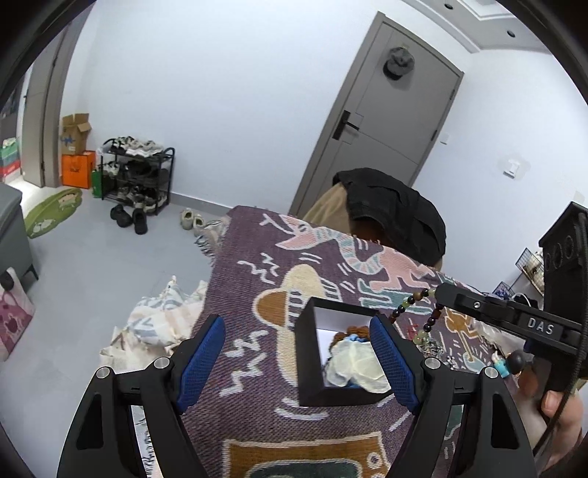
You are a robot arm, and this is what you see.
Where along the depth axis is point (287, 106), counting from the camera? Reply in plain English.
=> It's about 52.1 inches away.
Compute the depth of point (395, 102) in camera coordinates. Reply in plain English.
=> It's about 50.7 inches away.
Distance of point (291, 429) from the lens? Reply in plain English.
=> About 7.0 inches from the camera.
Tell me how far it is between point (356, 331) and point (395, 102). Reply in plain English.
=> Roughly 68.3 inches in a straight line.
Looking at this photo, is point (476, 356) or point (214, 284) farther from where the picture was taken? Reply in plain English.
=> It's point (476, 356).
Camera distance of point (262, 367)? Reply in plain English.
=> 9.0 inches, roughly.
Report the depth value at point (356, 331). Reply in plain English.
=> I'd say 10.9 inches.
Determine the distance from point (291, 429) to point (287, 106). Reply in plain English.
=> I get 65.6 inches.
